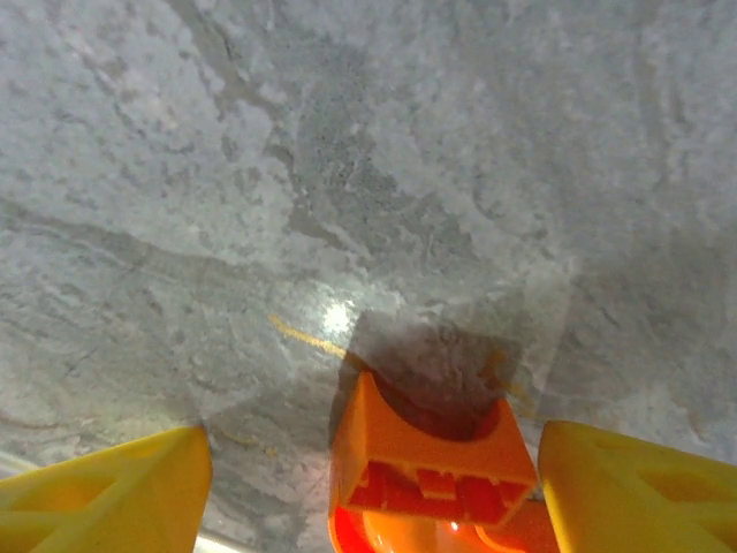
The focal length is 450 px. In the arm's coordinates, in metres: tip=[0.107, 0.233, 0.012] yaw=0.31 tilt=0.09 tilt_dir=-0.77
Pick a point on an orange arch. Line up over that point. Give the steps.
Orange arch: at (432, 459)
Spot straight below the gripper: (375, 447)
Offset right in the picture: about 0.009 m
Offset up in the picture: about 0.014 m (as if seen from straight overhead; perspective puts the point's pixel below the landing spot)
Picture right, in the arm's axes = (cos(yaw), sin(yaw)) = (cos(0.31), sin(0.31)) = (0.952, 0.305)
Picture up, in the arm's axes = (-sin(yaw), cos(yaw)) = (-0.305, 0.952)
Move = offset right * picture right + offset up * picture up = 0.009 * (0.952, 0.305) + 0.014 * (-0.305, 0.952) = (0.004, 0.016) m
Goal = tip + move = (0.107, 0.233) + (0.004, 0.016) = (0.111, 0.249) m
Distance to move = sqrt(0.004^2 + 0.016^2) = 0.016 m
Lined up to begin with (within 0.02 m)? 0.016 < 0.02, so yes
